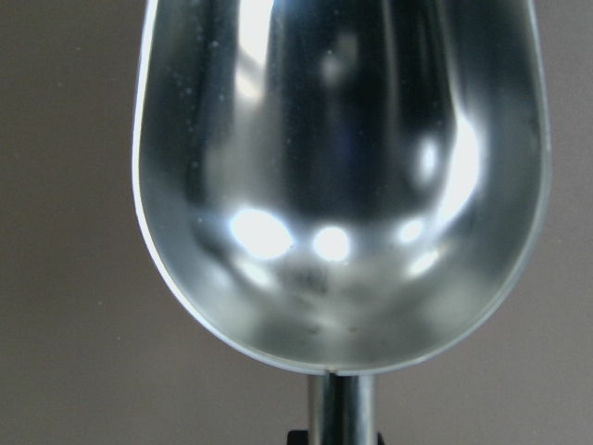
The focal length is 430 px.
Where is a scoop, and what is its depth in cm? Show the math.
Pixel: (340, 169)
Edge pixels: (140, 222), (541, 222)
Span in the image = 541 − 140 = 401 px
Real span ≈ 12.5 cm
Depth = focal length × real span / span in the image = 430 × 12.5 / 401 = 13.4 cm
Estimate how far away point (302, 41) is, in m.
0.127
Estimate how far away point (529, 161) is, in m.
0.138
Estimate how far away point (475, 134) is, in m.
0.132
